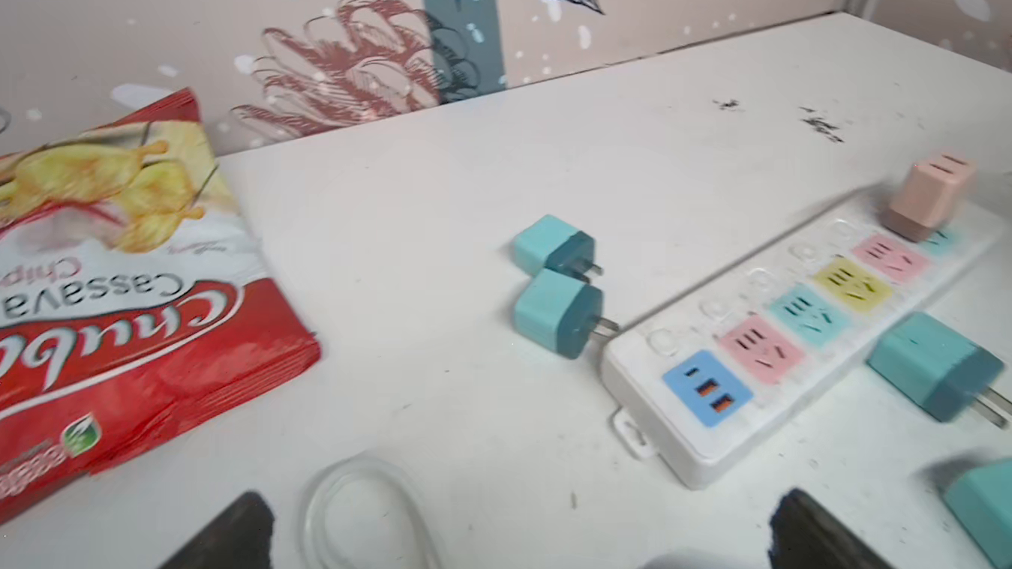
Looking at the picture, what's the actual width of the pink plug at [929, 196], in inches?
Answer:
1.4 in
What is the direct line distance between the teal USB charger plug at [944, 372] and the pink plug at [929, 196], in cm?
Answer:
10.7 cm
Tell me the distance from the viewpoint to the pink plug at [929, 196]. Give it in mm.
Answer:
318 mm
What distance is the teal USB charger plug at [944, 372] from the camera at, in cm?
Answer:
26.9 cm
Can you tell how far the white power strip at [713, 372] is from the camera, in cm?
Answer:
26.8 cm
